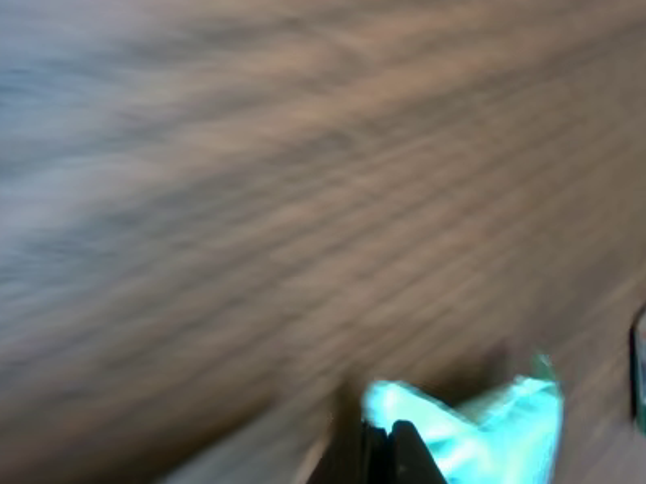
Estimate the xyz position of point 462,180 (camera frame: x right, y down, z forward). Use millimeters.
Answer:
(36, -16, 133)

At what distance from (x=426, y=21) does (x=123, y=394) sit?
96mm

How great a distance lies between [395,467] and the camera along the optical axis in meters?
0.07

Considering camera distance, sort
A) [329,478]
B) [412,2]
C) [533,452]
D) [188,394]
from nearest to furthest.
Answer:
[329,478], [188,394], [412,2], [533,452]

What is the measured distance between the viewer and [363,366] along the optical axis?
119 mm

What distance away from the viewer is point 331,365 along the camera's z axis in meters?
0.11

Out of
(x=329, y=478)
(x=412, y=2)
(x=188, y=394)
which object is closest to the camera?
(x=329, y=478)

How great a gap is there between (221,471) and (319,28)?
8.3 cm

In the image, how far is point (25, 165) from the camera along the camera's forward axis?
0.07m

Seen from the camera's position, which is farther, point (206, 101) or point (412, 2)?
point (412, 2)

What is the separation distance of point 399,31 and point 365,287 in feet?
0.18

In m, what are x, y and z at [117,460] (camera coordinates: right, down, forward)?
(-0.032, 0.034, 0.084)

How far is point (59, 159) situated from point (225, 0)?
0.117ft

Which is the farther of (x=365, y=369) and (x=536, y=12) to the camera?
(x=536, y=12)

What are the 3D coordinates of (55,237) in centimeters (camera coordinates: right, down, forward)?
(-3.6, -0.1, 7.5)

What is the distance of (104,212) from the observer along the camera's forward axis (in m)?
0.08

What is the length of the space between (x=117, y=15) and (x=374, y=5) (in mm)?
52

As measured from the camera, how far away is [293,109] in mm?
97

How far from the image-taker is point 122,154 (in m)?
0.08

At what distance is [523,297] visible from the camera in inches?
6.47

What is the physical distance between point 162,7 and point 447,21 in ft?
0.23

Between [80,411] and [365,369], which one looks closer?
[80,411]

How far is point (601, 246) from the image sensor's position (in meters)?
0.20
